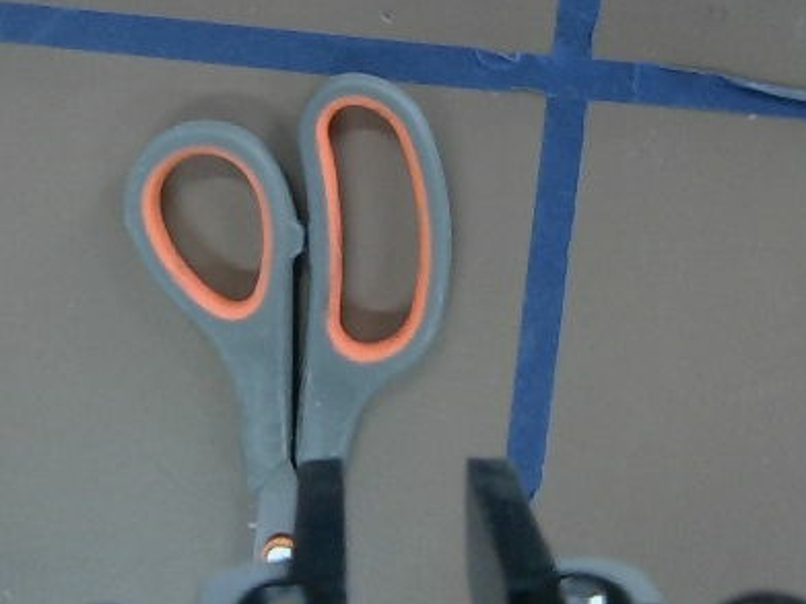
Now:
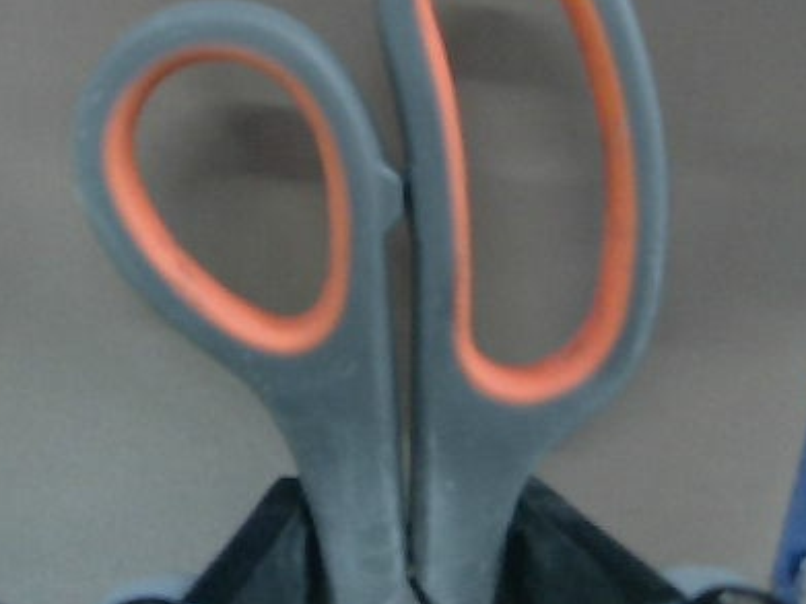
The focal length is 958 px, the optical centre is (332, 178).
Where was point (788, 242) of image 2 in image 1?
[478, 292]
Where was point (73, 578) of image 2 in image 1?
[23, 536]
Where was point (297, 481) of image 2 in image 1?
on the gripper
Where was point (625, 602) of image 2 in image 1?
on the gripper
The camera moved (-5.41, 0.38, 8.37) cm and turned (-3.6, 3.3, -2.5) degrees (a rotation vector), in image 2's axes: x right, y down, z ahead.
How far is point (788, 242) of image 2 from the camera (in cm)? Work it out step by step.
In image 1: (478, 292)
Lens distortion: small
With the camera's turn undone = (478, 292) rotated by (3.6, -3.3, 2.5) degrees = (418, 236)
Parallax in x = 418 − 788 = -370 px
Pixels from centre = 418 − 332 = 86 px
Depth = (focal length × move right − pixels from centre × move ahead) ÷ parallax = (958 × (-5.41) − 86 × 8.37) ÷ (-370) = (-5182.78 − 719.82) ÷ (-370) = -5902.6 ÷ (-370) = 16.0 cm
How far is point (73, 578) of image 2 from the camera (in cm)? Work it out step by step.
In image 1: (23, 536)
Lens distortion: small
With the camera's turn undone = (23, 536) rotated by (3.6, -3.3, 2.5) degrees = (-46, 461)
Parallax in x = -46 − 73 = -119 px
Pixels from centre = -46 − 332 = -378 px
Depth = (focal length × move right − pixels from centre × move ahead) ÷ parallax = (958 × (-5.41) − (-378) × 8.37) ÷ (-119) = (-5182.78 − (-3163.86)) ÷ (-119) = -2018.92 ÷ (-119) = 17.0 cm
